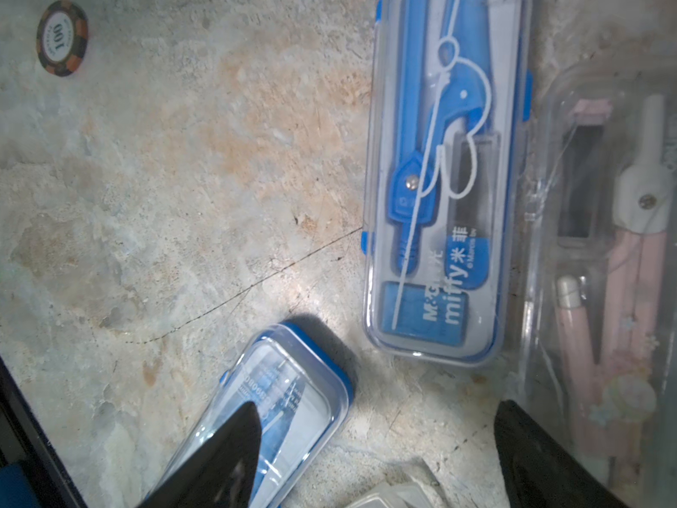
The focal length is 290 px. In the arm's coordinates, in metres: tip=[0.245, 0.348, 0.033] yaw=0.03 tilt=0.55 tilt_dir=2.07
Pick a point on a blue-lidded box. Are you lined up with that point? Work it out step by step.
Blue-lidded box: pixel (449, 93)
Going straight down, the gripper lands at: (391, 384)
Gap right in the image ~ 0.024 m
Gap up in the image ~ 0.105 m
Image right, in the arm's axes = (cos(yaw), sin(yaw)) = (cos(0.03), sin(0.03)) = (1.000, 0.030)
Image up, in the arm's axes = (-sin(yaw), cos(yaw)) = (-0.030, 1.000)
Move = gap right * image right + gap up * image up = 0.024 * (1.000, 0.030) + 0.105 * (-0.030, 1.000) = (0.021, 0.106) m
New position = tip + move = (0.245, 0.348) + (0.021, 0.106) = (0.266, 0.454) m
Distance to move = sqrt(0.021**2 + 0.106**2) = 0.108 m
Lined up (within 0.02 m)? 0.108 >= 0.02, so no
